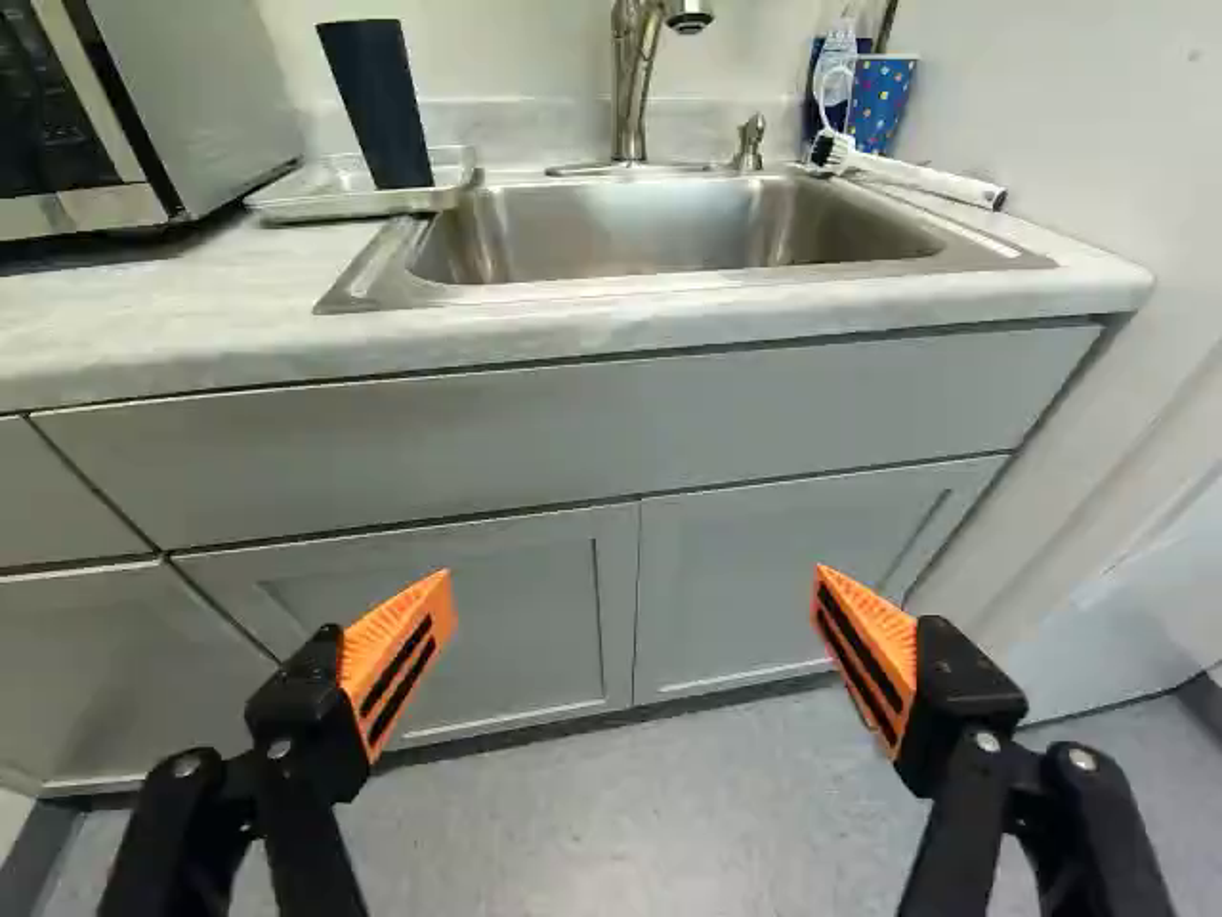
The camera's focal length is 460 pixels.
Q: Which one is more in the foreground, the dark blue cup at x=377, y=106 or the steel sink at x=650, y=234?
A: The dark blue cup
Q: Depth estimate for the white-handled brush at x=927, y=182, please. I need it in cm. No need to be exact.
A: 61 cm
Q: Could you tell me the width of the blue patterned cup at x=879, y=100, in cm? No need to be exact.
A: 8 cm
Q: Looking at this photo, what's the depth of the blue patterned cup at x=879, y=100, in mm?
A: 653 mm
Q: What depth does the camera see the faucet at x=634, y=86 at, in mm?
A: 624 mm
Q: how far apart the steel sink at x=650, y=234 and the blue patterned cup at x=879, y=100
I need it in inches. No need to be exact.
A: 15 in
